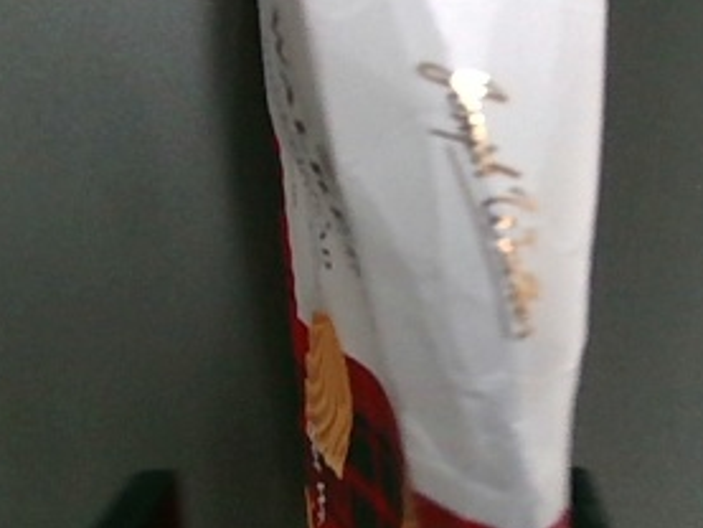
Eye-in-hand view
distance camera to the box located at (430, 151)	4.1 in
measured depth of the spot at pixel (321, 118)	4.3 in
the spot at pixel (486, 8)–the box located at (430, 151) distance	0.7 in
